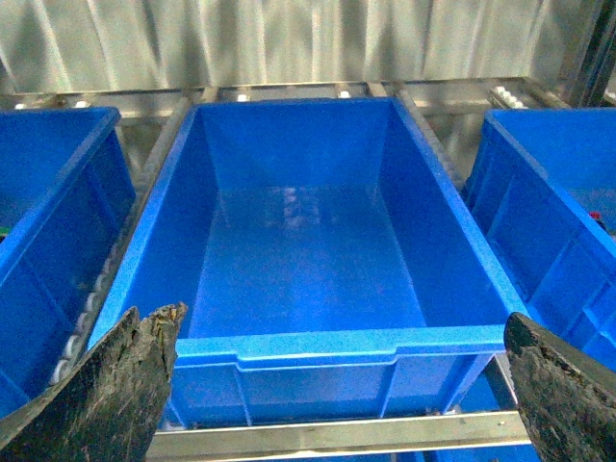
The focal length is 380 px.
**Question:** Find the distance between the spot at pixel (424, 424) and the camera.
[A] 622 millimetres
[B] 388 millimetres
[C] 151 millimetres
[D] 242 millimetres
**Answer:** B

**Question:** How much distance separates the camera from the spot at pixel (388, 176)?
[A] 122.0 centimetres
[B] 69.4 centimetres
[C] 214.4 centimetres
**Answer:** B

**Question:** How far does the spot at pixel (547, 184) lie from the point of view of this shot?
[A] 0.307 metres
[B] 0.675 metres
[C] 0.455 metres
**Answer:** C

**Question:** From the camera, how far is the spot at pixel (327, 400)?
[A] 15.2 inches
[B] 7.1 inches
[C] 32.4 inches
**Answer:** A

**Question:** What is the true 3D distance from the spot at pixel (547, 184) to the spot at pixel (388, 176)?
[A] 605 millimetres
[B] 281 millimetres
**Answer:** B

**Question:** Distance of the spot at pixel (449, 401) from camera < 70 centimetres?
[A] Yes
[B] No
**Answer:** A

